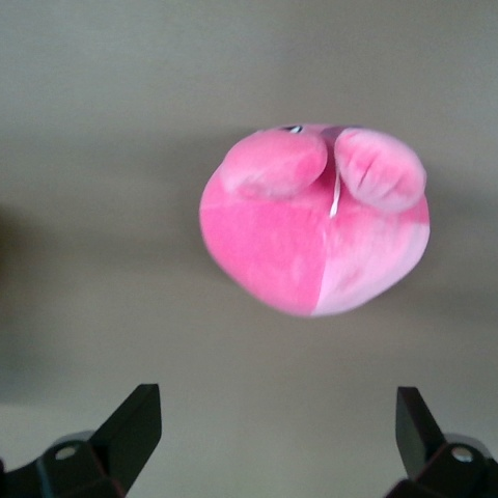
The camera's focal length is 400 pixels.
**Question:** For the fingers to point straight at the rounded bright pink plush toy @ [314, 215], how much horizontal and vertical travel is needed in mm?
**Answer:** That's 15 millimeters right and 71 millimeters up.

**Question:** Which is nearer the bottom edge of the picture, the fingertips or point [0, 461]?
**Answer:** Point [0, 461] is nearer the bottom of the picture than the fingertips.

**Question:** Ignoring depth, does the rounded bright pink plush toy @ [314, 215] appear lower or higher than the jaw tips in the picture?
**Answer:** In the picture, the rounded bright pink plush toy @ [314, 215] appears higher than the jaw tips.

